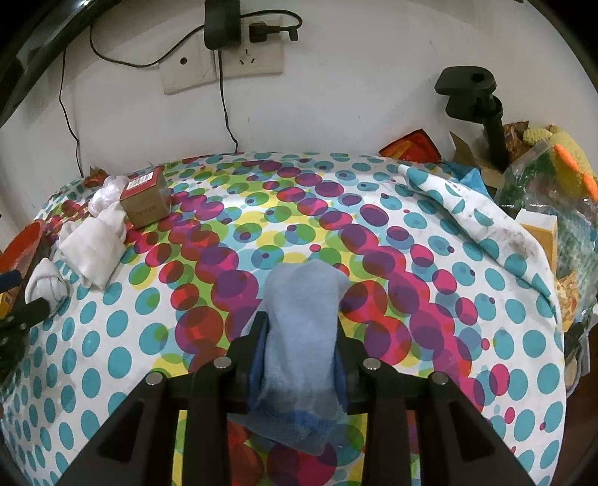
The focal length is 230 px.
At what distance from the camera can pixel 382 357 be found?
0.385ft

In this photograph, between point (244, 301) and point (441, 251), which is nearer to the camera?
point (244, 301)

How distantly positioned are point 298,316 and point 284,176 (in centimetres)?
19.7

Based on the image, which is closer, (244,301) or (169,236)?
(244,301)

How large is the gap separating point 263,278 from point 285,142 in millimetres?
220

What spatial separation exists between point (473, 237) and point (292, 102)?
0.261m

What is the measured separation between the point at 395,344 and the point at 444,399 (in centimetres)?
7.2

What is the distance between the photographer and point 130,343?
0.411 feet

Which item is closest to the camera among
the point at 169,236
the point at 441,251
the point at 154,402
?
the point at 154,402

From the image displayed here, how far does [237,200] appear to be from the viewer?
225mm

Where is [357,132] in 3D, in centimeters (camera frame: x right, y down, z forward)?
(8.5, -17.2, 27.0)

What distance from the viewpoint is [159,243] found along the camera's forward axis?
0.191 meters

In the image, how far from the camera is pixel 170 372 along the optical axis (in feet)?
0.375

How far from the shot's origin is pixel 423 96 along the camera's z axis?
212 mm

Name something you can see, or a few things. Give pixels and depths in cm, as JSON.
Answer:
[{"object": "blue cloth", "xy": [302, 337], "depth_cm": 9.0}]

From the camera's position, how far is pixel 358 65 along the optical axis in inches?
7.83

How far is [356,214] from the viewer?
20.2 cm

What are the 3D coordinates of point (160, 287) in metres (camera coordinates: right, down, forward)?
(-0.106, 0.023, 0.157)
